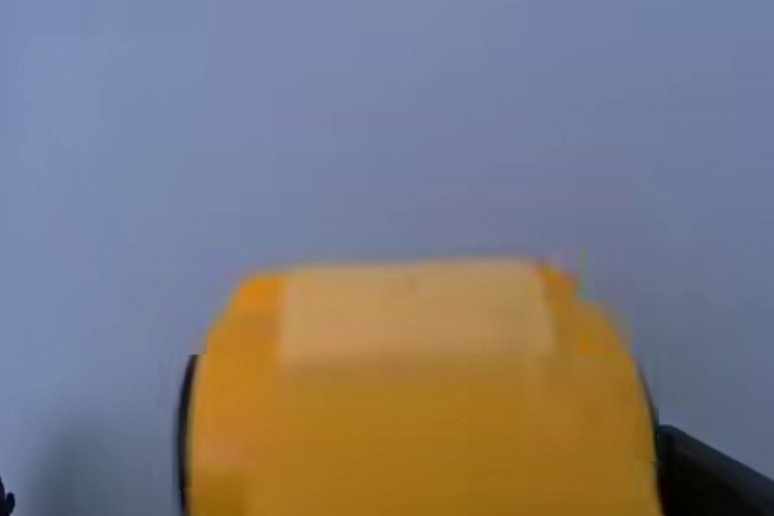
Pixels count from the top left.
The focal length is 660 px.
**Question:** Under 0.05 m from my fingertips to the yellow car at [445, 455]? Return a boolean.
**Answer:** true

